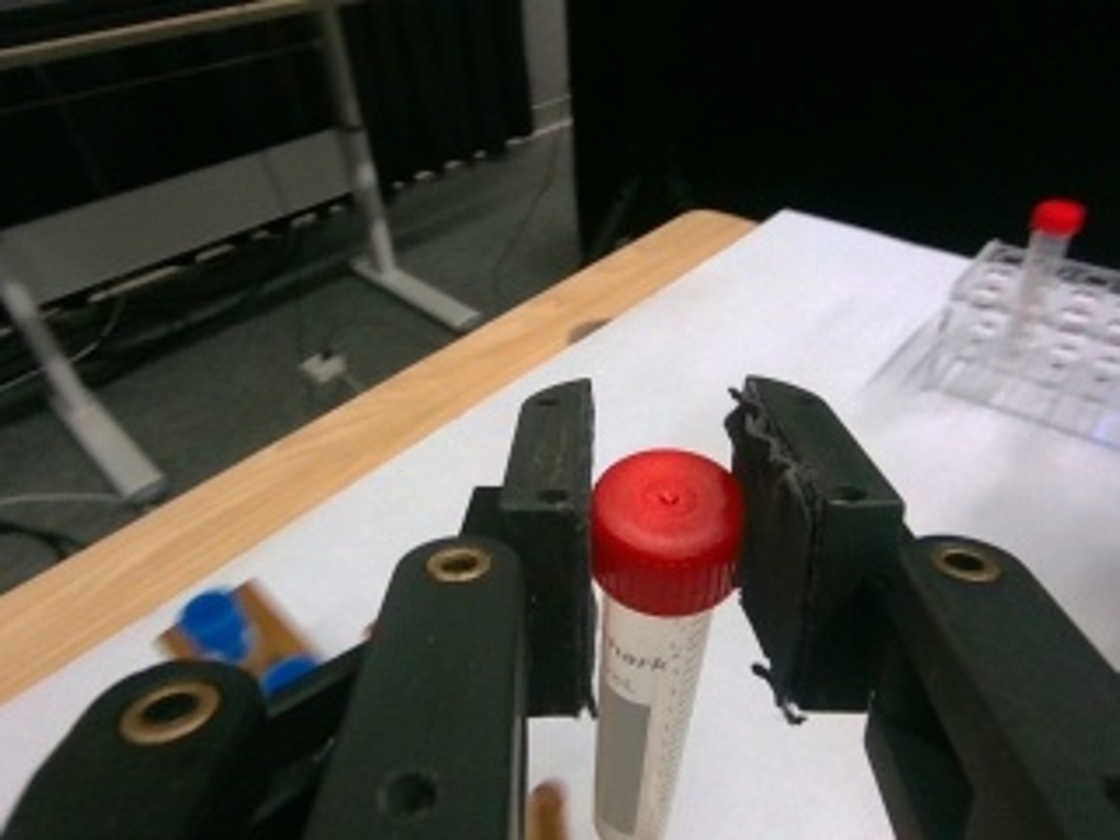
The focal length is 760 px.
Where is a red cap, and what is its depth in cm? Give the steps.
Position in the image: (670, 498)
Edge pixels: (666, 449), (666, 614)
Apparent span = 614 - 449 = 165 px
True span ≈ 2.1 cm
Distance from the camera = focal length × true span / apparent span = 760 × 2.1 / 165 = 9.7 cm
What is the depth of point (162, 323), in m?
1.838
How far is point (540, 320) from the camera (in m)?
0.614
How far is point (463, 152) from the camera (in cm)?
252.1
